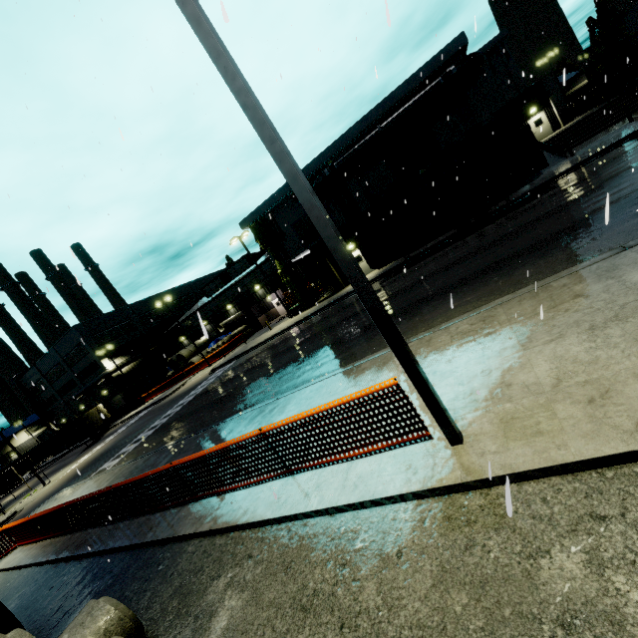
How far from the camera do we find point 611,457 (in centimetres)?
318

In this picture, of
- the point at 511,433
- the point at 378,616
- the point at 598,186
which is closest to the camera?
the point at 378,616

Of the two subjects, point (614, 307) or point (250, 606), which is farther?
point (614, 307)

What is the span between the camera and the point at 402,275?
2020 centimetres

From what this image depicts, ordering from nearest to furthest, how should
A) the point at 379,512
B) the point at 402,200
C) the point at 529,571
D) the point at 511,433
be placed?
1. the point at 529,571
2. the point at 511,433
3. the point at 379,512
4. the point at 402,200

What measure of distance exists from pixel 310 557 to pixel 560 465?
3338 millimetres

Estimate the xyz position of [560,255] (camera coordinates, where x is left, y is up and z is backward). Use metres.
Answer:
(-6.70, 1.75, -8.84)

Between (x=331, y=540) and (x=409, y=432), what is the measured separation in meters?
1.89

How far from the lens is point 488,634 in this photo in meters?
2.62

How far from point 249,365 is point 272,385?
9.59m

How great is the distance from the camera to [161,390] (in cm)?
4581

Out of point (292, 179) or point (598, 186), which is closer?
point (292, 179)

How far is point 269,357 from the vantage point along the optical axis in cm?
2161

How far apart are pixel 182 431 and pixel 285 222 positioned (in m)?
20.7

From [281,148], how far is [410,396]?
16.1ft

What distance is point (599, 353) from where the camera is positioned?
444 centimetres

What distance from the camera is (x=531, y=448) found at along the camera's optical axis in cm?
374

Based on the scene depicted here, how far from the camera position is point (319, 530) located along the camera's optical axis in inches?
186

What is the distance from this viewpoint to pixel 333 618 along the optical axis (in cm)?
346

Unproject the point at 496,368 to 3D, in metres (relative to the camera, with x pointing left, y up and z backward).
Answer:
(-3.06, -0.85, -5.49)

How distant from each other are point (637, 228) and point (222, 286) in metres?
48.5

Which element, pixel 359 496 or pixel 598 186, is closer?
pixel 359 496

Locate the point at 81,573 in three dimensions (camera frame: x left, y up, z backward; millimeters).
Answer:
(6061, -6494, -8133)
